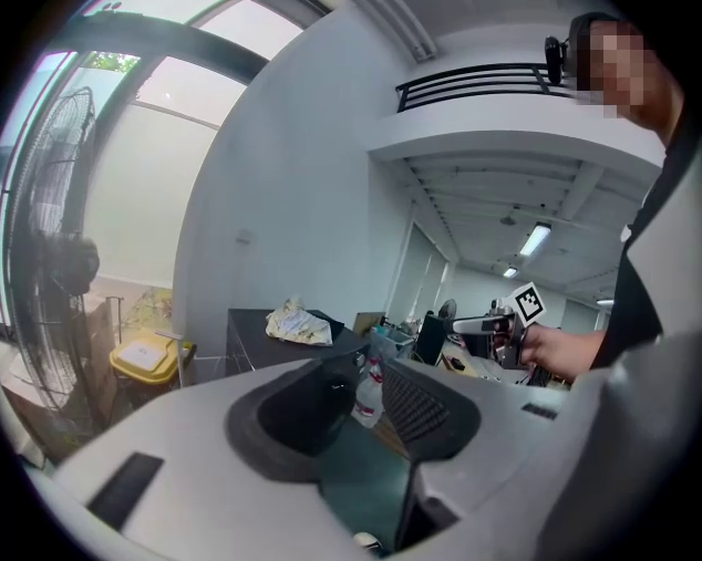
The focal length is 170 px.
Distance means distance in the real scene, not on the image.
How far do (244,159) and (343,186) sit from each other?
2.685 feet

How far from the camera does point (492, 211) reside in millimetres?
1967

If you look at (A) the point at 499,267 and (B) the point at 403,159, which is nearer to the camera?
(B) the point at 403,159

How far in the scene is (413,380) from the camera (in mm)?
71

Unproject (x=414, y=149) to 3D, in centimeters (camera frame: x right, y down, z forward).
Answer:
(56.7, -116.0, 119.7)

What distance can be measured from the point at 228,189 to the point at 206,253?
0.40 meters

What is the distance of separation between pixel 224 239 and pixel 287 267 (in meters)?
0.47

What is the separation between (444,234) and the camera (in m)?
3.34

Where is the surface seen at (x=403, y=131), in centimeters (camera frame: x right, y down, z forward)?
(47.3, -133.8, 115.0)

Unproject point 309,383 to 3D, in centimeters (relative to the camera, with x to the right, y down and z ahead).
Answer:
(-2.3, 5.7, 8.2)

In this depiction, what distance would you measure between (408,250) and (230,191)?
8.844 ft

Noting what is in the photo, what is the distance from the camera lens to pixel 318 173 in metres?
1.14

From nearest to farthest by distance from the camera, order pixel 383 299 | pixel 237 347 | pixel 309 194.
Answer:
1. pixel 237 347
2. pixel 309 194
3. pixel 383 299

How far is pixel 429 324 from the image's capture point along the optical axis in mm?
2739

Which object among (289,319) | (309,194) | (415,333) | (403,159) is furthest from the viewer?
(415,333)

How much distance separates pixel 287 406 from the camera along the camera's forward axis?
6.6cm

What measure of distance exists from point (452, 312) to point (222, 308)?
13.927 feet

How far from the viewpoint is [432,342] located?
101.29 inches

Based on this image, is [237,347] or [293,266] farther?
[293,266]

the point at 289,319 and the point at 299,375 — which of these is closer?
the point at 299,375

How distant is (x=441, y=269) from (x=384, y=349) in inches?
152.51

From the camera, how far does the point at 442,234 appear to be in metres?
3.31

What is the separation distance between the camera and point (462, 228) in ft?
9.85
